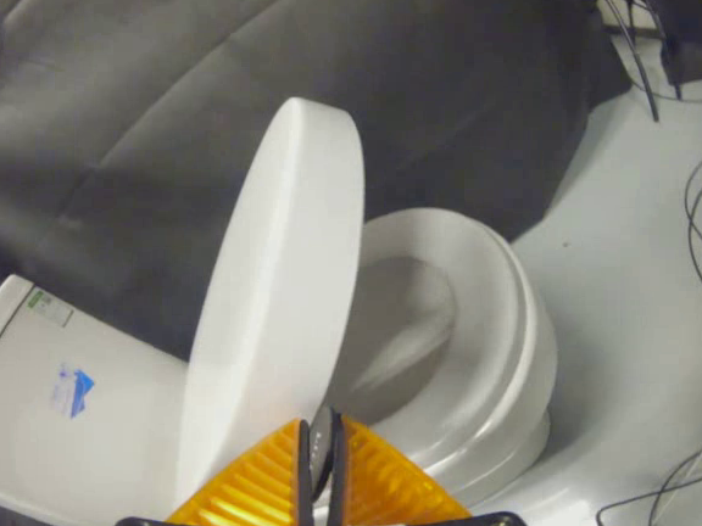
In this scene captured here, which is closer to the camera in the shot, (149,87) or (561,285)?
(149,87)

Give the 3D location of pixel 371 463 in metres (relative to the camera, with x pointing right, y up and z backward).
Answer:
(0.007, -0.068, -0.105)

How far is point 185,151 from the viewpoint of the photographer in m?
0.584

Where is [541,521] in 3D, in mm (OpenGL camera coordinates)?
(246, -361, -349)

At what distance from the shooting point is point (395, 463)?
0.344 feet

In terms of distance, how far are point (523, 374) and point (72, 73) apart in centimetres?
74.4

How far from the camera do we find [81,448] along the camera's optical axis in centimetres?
31.5

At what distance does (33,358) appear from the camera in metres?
0.349

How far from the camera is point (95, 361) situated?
16.56 inches

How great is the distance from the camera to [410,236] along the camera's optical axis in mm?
385

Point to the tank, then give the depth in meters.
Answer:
(40, 403), 0.315 meters

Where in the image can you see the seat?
[474, 342]

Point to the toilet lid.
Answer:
(276,306)

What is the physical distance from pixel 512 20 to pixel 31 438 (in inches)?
37.08

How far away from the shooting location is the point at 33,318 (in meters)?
0.390

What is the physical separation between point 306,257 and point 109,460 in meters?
0.403

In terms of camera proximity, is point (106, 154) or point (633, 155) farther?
point (633, 155)

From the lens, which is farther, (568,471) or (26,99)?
(26,99)

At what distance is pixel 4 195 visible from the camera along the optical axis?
55.1cm

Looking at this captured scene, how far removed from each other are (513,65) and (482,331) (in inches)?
21.93
